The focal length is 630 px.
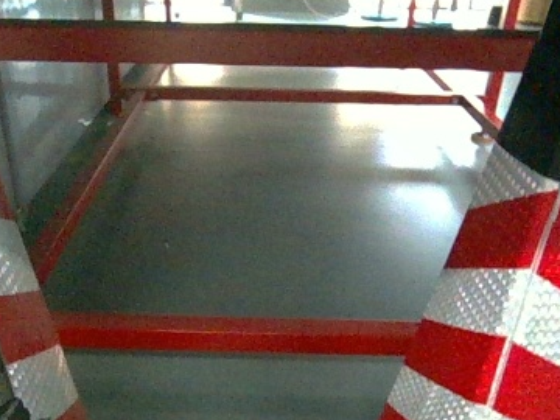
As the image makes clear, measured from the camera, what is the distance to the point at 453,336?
59.0 cm

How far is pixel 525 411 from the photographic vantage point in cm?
54.4

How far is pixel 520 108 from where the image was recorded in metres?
0.533

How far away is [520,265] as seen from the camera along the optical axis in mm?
512

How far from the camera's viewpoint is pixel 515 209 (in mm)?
523

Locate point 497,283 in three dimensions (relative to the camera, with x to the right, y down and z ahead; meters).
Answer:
(0.182, 0.063, 0.534)

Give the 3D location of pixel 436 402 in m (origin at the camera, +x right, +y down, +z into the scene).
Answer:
(0.152, 0.188, 0.605)

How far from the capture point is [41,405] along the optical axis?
1.693ft

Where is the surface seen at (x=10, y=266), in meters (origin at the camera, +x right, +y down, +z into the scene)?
(-0.218, 0.046, 0.496)

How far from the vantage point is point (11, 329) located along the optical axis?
1.580 feet

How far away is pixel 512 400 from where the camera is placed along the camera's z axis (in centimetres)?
53.8

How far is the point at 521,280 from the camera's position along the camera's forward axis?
51.2cm
